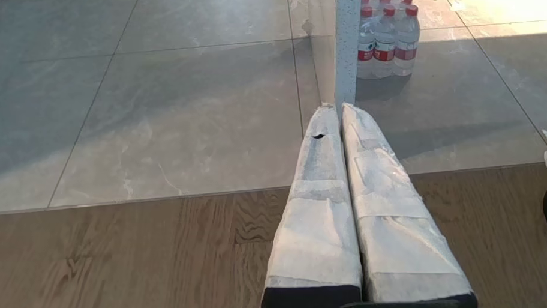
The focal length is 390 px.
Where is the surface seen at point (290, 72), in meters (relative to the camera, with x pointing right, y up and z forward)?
(0.054, 0.256, 1.218)

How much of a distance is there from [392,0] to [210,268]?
842mm

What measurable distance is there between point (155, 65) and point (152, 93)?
14.4 centimetres

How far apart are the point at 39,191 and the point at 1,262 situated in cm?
17.8

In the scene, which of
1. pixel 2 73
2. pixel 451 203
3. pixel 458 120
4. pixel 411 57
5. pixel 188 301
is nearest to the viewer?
pixel 188 301

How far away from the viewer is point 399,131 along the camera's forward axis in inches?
39.75

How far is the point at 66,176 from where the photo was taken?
3.331 ft

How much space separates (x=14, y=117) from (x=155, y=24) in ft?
1.88

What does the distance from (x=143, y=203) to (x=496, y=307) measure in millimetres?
775

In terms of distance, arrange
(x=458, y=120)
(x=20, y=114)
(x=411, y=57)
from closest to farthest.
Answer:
(x=458, y=120), (x=411, y=57), (x=20, y=114)

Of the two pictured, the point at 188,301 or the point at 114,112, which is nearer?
the point at 188,301

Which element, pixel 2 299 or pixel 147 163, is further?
pixel 147 163

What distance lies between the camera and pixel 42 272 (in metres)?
0.85

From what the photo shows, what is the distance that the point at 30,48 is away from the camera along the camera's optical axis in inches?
56.54

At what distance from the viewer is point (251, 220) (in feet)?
2.90

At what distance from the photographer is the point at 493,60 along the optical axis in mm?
1166

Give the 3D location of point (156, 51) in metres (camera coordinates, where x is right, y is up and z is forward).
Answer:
(-0.400, 0.354, 1.363)

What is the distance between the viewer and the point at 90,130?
1.12 m

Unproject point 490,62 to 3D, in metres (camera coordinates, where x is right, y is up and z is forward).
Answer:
(0.681, 0.288, 1.163)

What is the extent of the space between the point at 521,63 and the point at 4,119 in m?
1.56

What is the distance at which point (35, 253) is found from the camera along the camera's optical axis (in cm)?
88.3

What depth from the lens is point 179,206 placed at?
92.2 centimetres

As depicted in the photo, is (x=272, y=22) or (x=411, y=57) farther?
(x=272, y=22)
